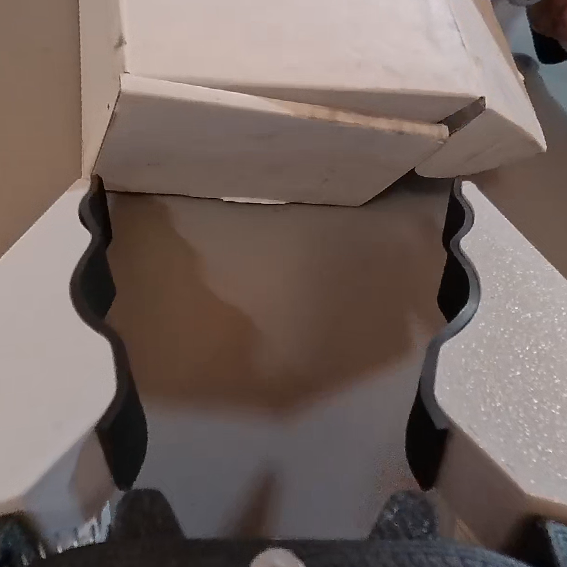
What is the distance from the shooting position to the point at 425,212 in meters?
0.225

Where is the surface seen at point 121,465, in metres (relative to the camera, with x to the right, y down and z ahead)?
(-0.022, 0.024, 0.075)

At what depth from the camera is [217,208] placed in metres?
0.178

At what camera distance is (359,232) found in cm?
20.4

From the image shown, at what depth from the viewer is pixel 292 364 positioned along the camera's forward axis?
0.173m

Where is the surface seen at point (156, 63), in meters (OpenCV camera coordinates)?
(-0.029, -0.052, 0.116)

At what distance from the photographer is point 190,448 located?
15.0cm

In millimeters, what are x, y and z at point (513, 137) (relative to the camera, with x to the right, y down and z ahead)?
(80, -51, 174)

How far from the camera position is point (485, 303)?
91mm

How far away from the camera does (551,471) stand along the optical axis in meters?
0.067

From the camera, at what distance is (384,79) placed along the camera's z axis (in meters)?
0.139

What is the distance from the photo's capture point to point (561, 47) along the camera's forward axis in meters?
0.284
